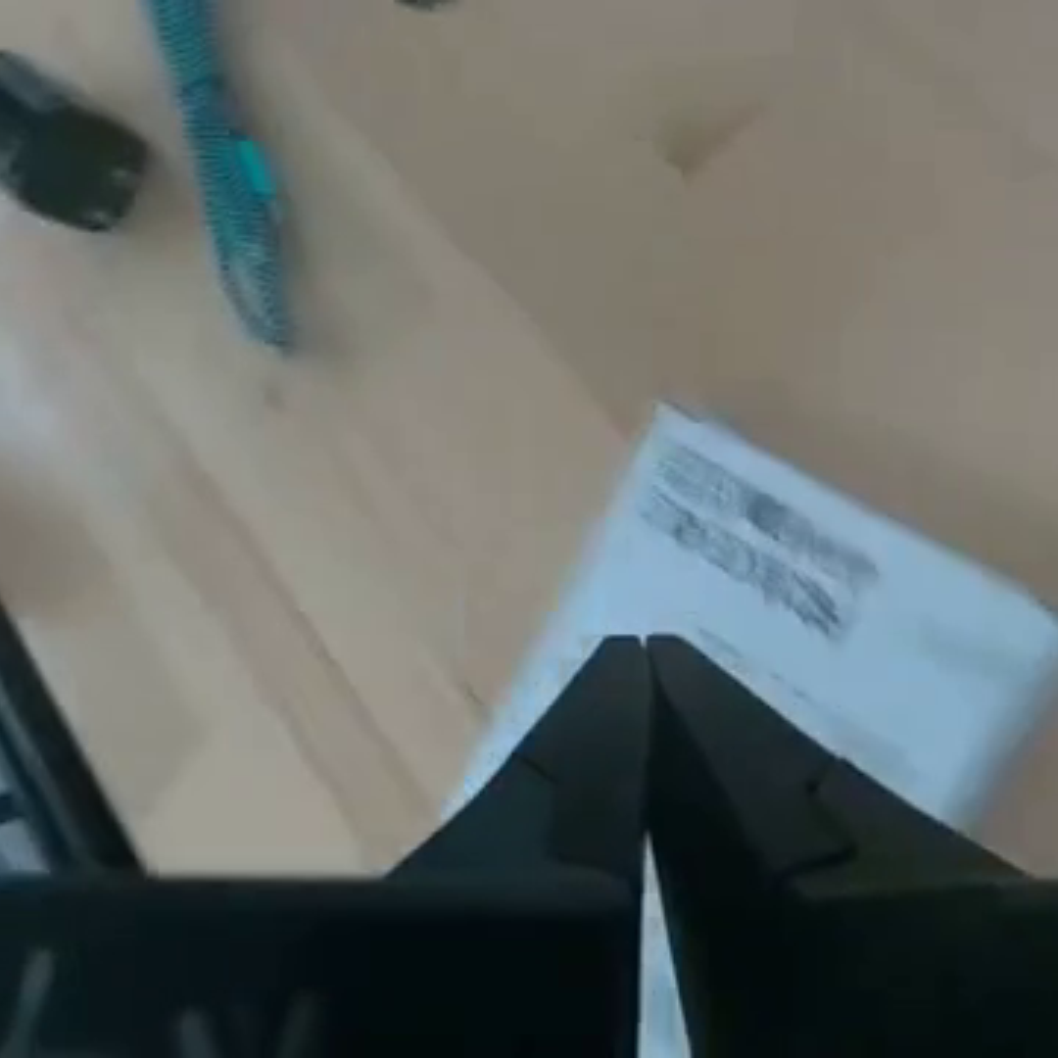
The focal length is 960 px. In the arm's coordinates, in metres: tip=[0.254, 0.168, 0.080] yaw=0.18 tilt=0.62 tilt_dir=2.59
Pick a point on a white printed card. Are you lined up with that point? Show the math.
White printed card: at (853, 615)
Going straight down, the gripper lands at: (820, 636)
Gap right in the image ≈ 0.006 m
Gap up in the image ≈ 0.004 m
Image right, in the arm's axes = (cos(yaw), sin(yaw)) = (cos(0.18), sin(0.18)) = (0.984, 0.179)
Image up, in the arm's axes = (-sin(yaw), cos(yaw)) = (-0.179, 0.984)
Move = gap right * image right + gap up * image up = 0.006 * (0.984, 0.179) + 0.004 * (-0.179, 0.984) = (0.005, 0.005) m
New position = tip + move = (0.254, 0.168) + (0.005, 0.005) = (0.259, 0.173) m
Length of the move = sqrt(0.005^2 + 0.005^2) = 0.007 m
Lined up (within 0.02 m)? 0.007 < 0.02, so yes
